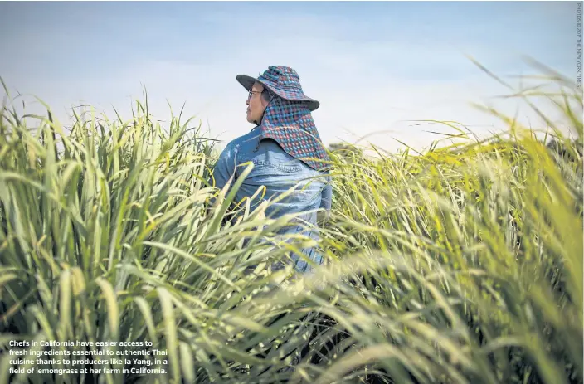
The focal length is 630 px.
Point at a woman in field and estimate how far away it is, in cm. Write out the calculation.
Location: (280, 157)
Edge pixels: (264, 72), (305, 271)
Apparent size = sqrt((305 - 264)^2 + (271 - 72)^2) = 203 px
Actual size: about 79.3 cm
Depth = focal length * actual size / apparent size = 630 * 79.3 / 203 = 246.1 cm
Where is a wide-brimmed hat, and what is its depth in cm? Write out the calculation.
Location: (280, 85)
Edge pixels: (238, 75), (319, 103)
Apparent size = sqrt((319 - 238)^2 + (103 - 75)^2) = 86 px
Actual size: about 35.3 cm
Depth = focal length * actual size / apparent size = 630 * 35.3 / 86 = 258.6 cm
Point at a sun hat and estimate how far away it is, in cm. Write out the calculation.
Location: (289, 117)
Edge pixels: (265, 71), (318, 170)
Apparent size = sqrt((318 - 265)^2 + (170 - 71)^2) = 112 px
Actual size: about 45.2 cm
Depth = focal length * actual size / apparent size = 630 * 45.2 / 112 = 254.2 cm
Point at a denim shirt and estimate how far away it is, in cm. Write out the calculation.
Location: (278, 183)
Edge pixels: (231, 142), (321, 256)
Apparent size = sqrt((321 - 231)^2 + (256 - 142)^2) = 145 px
Actual size: about 55.8 cm
Depth = focal length * actual size / apparent size = 630 * 55.8 / 145 = 242.4 cm
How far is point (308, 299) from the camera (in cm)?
164.9
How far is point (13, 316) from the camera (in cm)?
159.2
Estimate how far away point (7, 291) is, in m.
1.547
